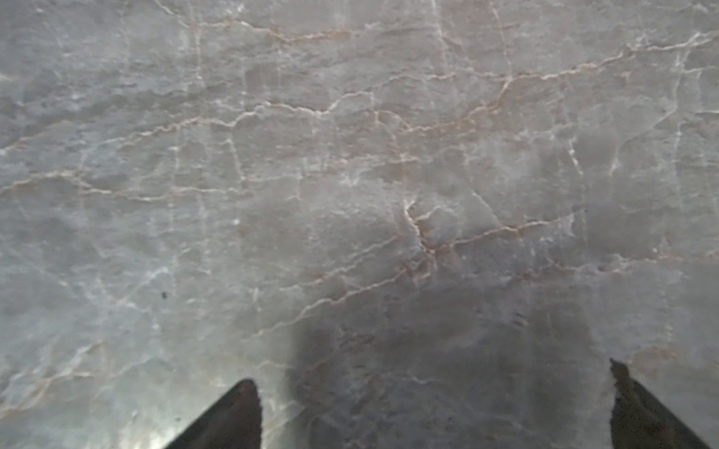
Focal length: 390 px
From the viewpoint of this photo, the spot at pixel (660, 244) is 10 cm away.
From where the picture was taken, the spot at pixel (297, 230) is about 12 cm away.
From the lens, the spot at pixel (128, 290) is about 13 cm away.
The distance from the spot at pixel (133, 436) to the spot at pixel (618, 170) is 15 cm.
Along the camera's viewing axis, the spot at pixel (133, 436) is 12 cm out.
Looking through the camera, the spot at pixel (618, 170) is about 11 cm away.
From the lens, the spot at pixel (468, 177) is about 11 cm away.
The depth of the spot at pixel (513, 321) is 11 cm.
